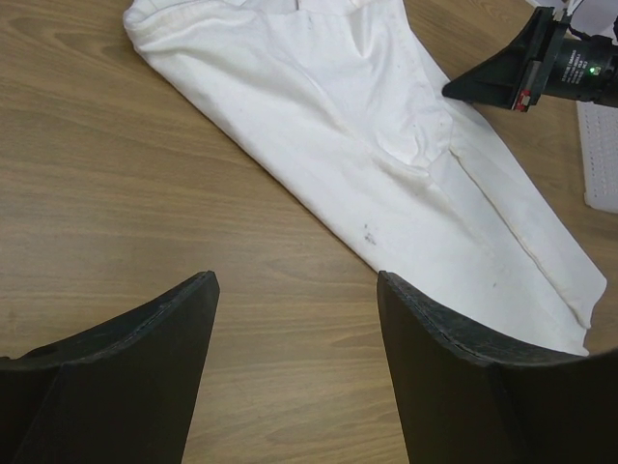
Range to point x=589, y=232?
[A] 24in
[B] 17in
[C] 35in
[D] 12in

A

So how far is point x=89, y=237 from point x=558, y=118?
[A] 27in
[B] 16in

A

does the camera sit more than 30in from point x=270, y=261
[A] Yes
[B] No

B

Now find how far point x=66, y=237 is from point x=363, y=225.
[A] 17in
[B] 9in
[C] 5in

B

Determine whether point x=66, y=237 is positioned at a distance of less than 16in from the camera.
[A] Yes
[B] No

A

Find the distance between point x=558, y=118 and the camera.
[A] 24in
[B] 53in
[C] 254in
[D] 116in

A

